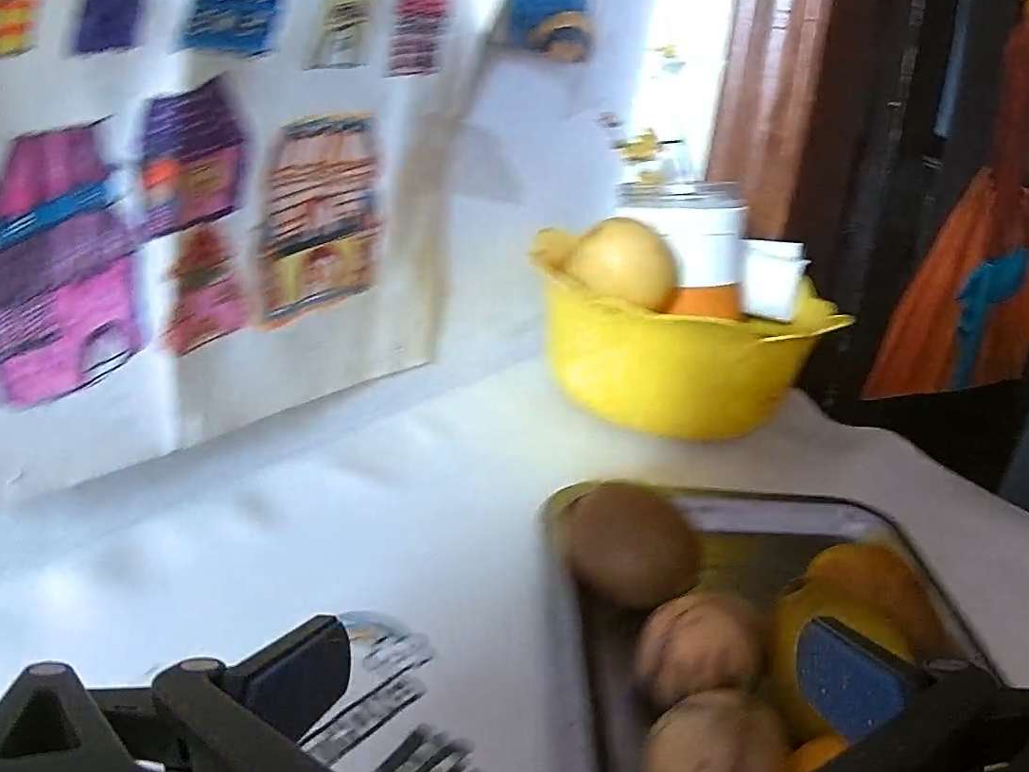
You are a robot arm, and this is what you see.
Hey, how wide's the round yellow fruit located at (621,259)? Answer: 2.3 inches
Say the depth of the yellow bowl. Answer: 15.8 inches
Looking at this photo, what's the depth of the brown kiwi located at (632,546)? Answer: 11.4 inches
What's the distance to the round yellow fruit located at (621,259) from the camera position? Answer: 14.4 inches
